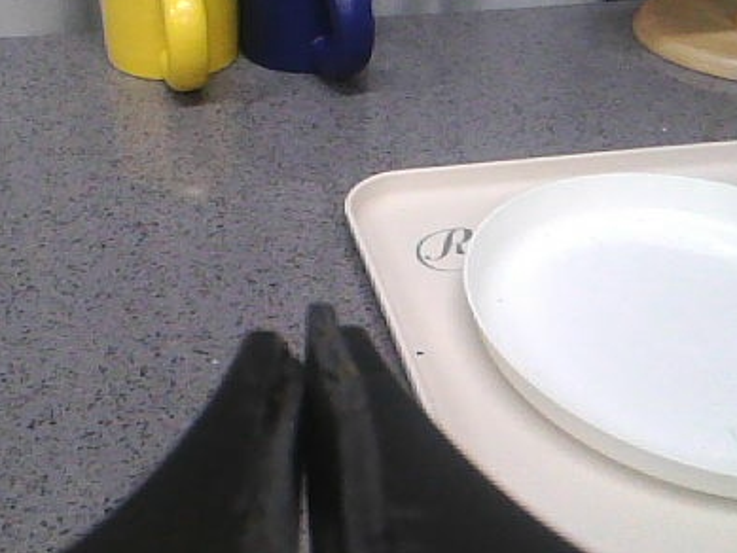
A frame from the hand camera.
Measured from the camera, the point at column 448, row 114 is 54.4 centimeters away.
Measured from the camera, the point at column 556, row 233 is 43.5 centimeters away.
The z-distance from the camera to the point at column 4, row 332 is 37.3 centimeters.
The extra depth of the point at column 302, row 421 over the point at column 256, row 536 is 4.1 centimeters.
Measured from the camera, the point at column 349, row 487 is 9.1 centimeters away.
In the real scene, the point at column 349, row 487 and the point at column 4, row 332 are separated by 31.8 centimeters, point to point.
